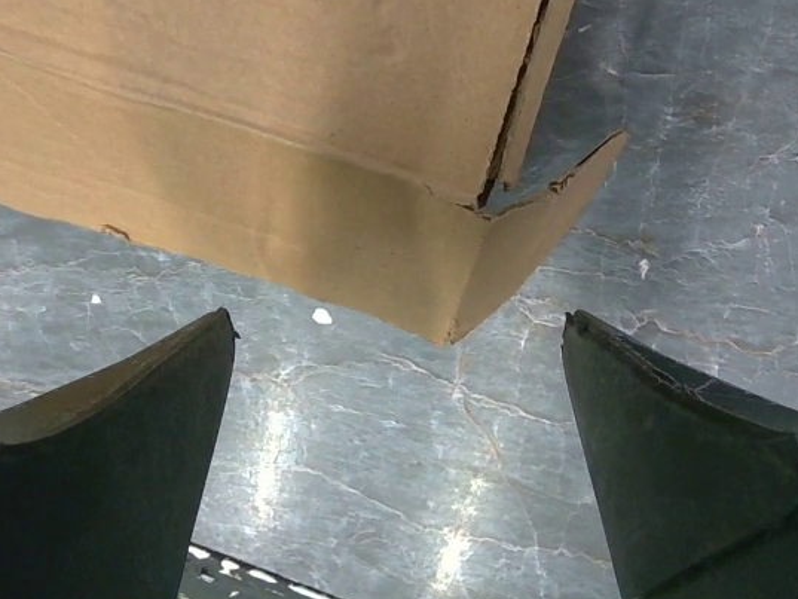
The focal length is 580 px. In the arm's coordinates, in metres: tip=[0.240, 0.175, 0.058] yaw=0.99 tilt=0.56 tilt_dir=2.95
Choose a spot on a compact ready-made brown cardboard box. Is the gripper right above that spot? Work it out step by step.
Compact ready-made brown cardboard box: pixel (278, 91)
Spot straight below the gripper: (430, 258)
Error right in the picture ≈ -0.020 m
Error up in the picture ≈ 0.059 m
Picture right, in the arm's axes = (cos(yaw), sin(yaw)) = (cos(0.99), sin(0.99)) = (0.549, 0.836)
Picture up, in the arm's axes = (-sin(yaw), cos(yaw)) = (-0.836, 0.549)
Move = error right · picture right + error up · picture up = -0.020 · (0.549, 0.836) + 0.059 · (-0.836, 0.549) = (-0.060, 0.016) m
Goal = tip + move = (0.240, 0.175) + (-0.060, 0.016) = (0.180, 0.191) m
Distance to move = √((-0.060)² + 0.016²) = 0.062 m
Lined up (within 0.02 m)? 0.062 ≥ 0.02, so no
